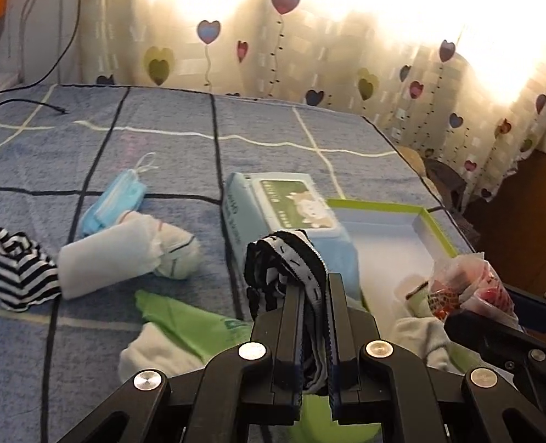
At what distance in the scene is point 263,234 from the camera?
0.283 meters

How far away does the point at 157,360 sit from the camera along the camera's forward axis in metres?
0.191

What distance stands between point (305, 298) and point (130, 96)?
1.781 ft

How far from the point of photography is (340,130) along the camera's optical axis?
2.039 feet

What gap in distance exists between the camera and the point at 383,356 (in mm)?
76

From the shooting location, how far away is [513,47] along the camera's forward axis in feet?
2.213

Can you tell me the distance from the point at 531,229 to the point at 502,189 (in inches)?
7.07

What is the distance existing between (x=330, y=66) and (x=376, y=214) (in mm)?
428

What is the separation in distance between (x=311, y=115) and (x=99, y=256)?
19.91 inches

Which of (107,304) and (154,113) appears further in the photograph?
(154,113)

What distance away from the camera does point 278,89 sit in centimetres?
72.6

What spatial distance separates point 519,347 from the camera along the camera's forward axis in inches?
4.38

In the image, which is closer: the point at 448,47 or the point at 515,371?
the point at 515,371

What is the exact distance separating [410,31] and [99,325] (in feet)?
2.610

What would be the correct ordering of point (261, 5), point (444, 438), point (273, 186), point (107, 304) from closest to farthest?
point (444, 438) < point (107, 304) < point (273, 186) < point (261, 5)

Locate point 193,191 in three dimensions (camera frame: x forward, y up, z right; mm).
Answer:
(386, 34, -93)

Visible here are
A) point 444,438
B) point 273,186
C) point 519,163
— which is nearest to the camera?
point 444,438

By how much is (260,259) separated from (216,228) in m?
0.233

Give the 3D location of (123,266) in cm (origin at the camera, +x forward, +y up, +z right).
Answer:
(24.9, -3.7, -11.9)

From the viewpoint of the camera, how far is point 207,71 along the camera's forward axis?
1.955ft

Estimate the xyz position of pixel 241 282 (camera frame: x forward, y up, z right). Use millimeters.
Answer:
(311, -56, -30)

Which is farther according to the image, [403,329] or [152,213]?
[152,213]

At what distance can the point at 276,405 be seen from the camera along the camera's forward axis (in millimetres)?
70
